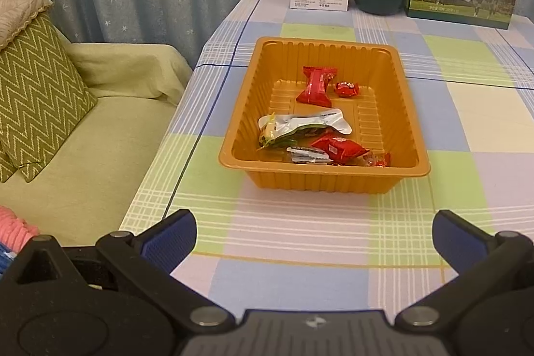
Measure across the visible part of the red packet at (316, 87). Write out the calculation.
Actual span ≈ 5.9 cm
Opposite edges: (313, 105), (320, 67)
Apparent span = √((320 − 313)² + (105 − 67)²) = 39 px
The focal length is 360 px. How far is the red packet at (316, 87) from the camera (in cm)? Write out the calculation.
Distance = focal length × actual span ÷ apparent span = 360 × 5.9 ÷ 39 = 54.5 cm
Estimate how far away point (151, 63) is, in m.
1.00
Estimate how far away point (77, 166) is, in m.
0.83
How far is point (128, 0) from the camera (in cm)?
104.8
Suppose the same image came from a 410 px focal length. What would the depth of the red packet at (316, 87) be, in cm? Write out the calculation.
Distance = focal length × actual span ÷ apparent span = 410 × 5.9 ÷ 39 = 62.0 cm
